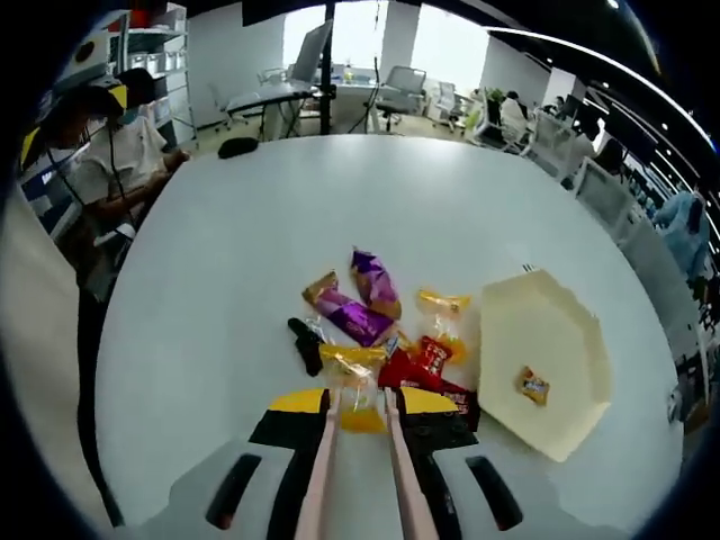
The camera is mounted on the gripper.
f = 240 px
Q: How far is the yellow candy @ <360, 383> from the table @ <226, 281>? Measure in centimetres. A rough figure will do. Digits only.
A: 17
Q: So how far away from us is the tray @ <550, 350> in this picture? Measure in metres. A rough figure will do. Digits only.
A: 0.20
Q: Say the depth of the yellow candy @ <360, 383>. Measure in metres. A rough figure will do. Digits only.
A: 0.16
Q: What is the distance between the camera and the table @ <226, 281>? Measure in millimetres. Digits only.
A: 226
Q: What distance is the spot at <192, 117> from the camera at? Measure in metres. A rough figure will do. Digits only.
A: 2.03
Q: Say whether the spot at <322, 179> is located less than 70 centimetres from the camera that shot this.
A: Yep
